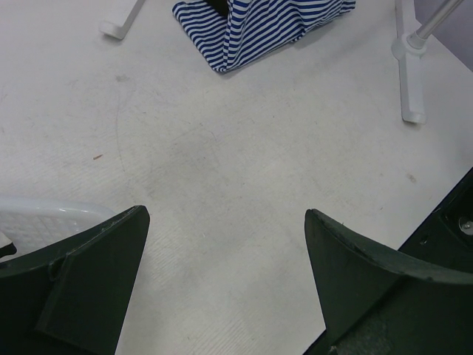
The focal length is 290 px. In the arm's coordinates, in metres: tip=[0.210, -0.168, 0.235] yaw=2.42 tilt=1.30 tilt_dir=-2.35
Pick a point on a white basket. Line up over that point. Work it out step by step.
White basket: pixel (35, 223)
Where the gripper would land: (193, 267)
Error right in the picture ≈ -0.152 m
Error up in the picture ≈ 0.022 m
Picture right, in the arm's axes = (cos(yaw), sin(yaw)) = (cos(2.42), sin(2.42)) = (-0.751, 0.661)
Picture up, in the arm's axes = (-sin(yaw), cos(yaw)) = (-0.661, -0.751)
Move = error right × picture right + error up × picture up = -0.152 × (-0.751, 0.661) + 0.022 × (-0.661, -0.751) = (0.100, -0.117) m
Target = tip + move = (0.210, -0.168) + (0.100, -0.117) = (0.310, -0.285) m
Distance to move = √(0.100² + (-0.117)²) = 0.154 m
Already lined up (within 0.02 m)? 0.154 ≥ 0.02, so no
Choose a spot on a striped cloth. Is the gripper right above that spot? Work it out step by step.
Striped cloth: pixel (259, 26)
Where the gripper would land: (193, 267)
Error right in the picture ≈ 0.067 m
Error up in the picture ≈ 0.344 m
Picture right, in the arm's axes = (cos(yaw), sin(yaw)) = (cos(2.42), sin(2.42)) = (-0.751, 0.661)
Picture up, in the arm's axes = (-sin(yaw), cos(yaw)) = (-0.661, -0.751)
Move = error right × picture right + error up × picture up = 0.067 × (-0.751, 0.661) + 0.344 × (-0.661, -0.751) = (-0.278, -0.214) m
Target = tip + move = (0.210, -0.168) + (-0.278, -0.214) = (-0.068, -0.382) m
Distance to move = √((-0.278)² + (-0.214)²) = 0.351 m
Lined up (within 0.02 m)? 0.351 ≥ 0.02, so no
